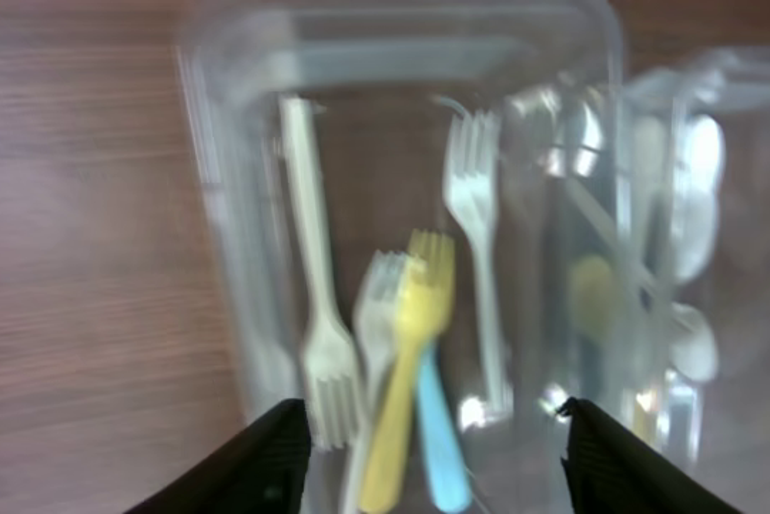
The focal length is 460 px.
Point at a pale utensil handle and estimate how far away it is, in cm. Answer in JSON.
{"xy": [300, 140], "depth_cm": 22.0}
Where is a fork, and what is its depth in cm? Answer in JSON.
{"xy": [331, 361], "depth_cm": 24.2}
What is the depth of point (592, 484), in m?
0.081
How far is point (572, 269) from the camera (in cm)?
27.3
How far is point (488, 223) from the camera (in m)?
0.253
